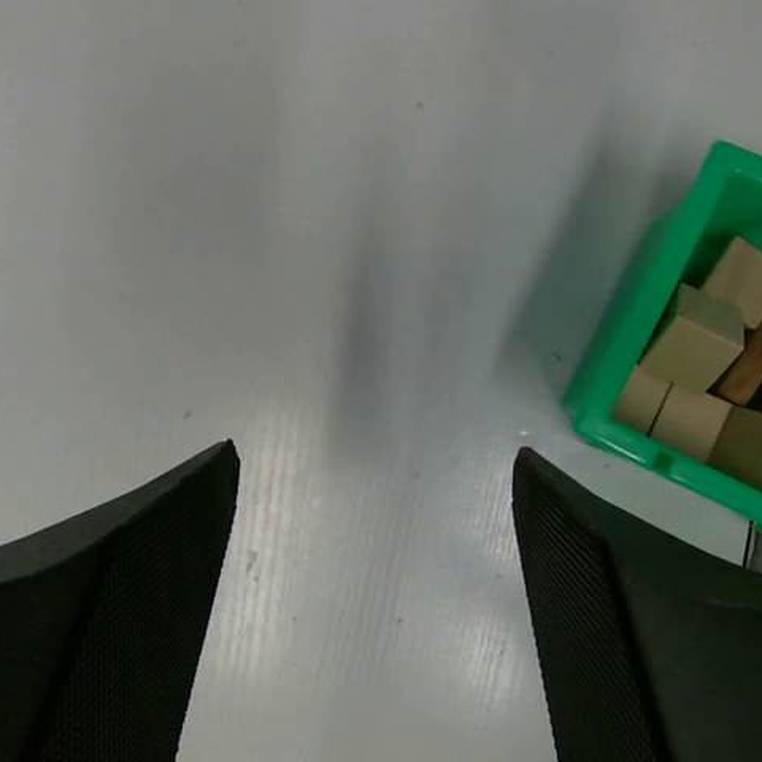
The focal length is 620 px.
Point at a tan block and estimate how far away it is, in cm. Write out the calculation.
Pixel: (700, 340)
Endpoints: (676, 384), (720, 299)
Size in pixels = sqrt((720 - 676)^2 + (384 - 299)^2) = 96 px
Actual size ≈ 4.0 cm
Depth = focal length * actual size / size in pixels = 620 * 4.0 / 96 = 25.8 cm
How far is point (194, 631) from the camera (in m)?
0.120
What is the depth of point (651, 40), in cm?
29.7
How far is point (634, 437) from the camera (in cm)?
22.3
